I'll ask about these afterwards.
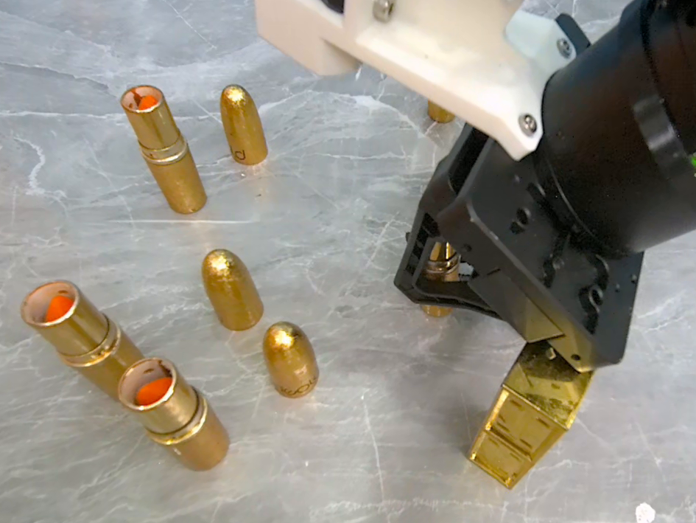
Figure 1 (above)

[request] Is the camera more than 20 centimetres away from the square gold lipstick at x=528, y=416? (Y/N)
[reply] N
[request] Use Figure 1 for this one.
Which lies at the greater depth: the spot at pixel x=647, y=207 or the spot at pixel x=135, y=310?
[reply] the spot at pixel x=135, y=310
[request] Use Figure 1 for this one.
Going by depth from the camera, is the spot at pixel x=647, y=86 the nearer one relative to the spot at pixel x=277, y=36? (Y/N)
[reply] Y
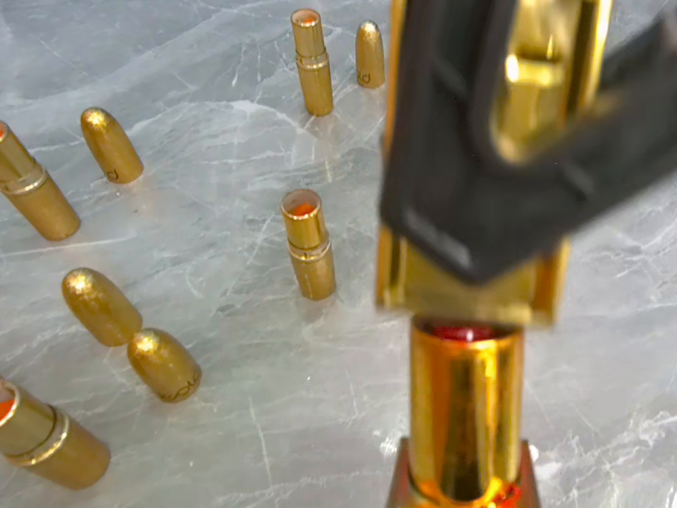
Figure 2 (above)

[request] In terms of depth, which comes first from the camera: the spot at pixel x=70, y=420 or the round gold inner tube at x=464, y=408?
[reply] the round gold inner tube at x=464, y=408
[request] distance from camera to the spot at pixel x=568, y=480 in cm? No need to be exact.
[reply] 20 centimetres
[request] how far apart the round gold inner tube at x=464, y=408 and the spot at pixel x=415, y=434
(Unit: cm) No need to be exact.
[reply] 1 centimetre
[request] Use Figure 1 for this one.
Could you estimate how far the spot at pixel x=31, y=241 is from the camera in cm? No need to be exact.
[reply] 27 centimetres
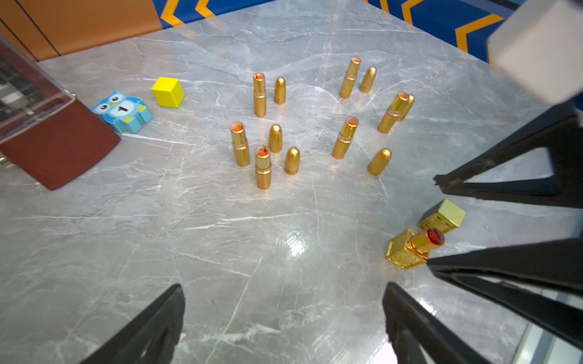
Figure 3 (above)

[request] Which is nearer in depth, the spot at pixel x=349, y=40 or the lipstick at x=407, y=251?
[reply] the lipstick at x=407, y=251
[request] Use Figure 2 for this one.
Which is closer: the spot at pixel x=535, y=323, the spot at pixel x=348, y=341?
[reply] the spot at pixel x=535, y=323
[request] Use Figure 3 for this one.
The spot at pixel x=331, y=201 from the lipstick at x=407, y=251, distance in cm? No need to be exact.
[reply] 9 centimetres
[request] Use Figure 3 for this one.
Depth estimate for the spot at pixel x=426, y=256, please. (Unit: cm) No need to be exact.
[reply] 19 centimetres
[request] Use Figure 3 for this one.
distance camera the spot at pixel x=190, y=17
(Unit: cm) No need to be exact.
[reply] 50 centimetres
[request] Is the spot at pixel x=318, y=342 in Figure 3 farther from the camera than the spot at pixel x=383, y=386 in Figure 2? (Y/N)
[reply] N
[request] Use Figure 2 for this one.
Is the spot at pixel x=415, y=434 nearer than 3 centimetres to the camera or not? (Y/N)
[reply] N
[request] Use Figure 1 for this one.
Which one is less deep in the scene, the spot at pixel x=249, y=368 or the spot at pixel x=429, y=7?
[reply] the spot at pixel x=429, y=7
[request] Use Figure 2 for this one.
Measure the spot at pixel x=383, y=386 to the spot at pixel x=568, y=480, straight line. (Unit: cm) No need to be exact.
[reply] 9 centimetres
